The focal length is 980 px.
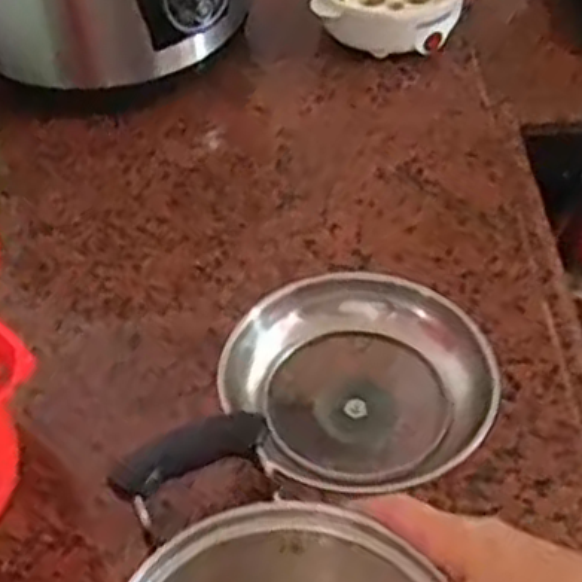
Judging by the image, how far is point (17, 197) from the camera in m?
0.822

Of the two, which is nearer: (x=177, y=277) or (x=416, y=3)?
(x=177, y=277)

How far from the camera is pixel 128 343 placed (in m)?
0.731

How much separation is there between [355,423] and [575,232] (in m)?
0.637

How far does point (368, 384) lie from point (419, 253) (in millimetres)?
171

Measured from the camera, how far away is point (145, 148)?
2.905 feet

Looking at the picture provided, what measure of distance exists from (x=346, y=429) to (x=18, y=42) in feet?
1.581

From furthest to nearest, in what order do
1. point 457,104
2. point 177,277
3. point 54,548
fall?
point 457,104, point 177,277, point 54,548

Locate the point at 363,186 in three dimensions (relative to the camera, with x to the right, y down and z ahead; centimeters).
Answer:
(6.1, -8.8, 83.0)

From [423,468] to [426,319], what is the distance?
9.9 centimetres

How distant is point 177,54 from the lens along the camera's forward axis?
0.931 meters

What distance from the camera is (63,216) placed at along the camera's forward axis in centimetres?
82.2

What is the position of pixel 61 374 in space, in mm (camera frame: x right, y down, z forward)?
(-168, 61, 714)

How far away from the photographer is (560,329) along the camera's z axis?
73.0 cm

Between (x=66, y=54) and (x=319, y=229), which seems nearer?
(x=319, y=229)

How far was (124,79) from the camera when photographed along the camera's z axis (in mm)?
927

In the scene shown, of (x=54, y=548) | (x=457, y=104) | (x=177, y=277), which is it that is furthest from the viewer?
(x=457, y=104)

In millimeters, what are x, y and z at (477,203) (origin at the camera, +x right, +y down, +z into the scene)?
(154, -73, 826)

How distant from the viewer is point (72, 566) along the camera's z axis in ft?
2.036

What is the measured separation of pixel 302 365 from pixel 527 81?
403 mm

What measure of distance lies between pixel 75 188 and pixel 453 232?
0.326 m

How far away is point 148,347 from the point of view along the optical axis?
0.728m
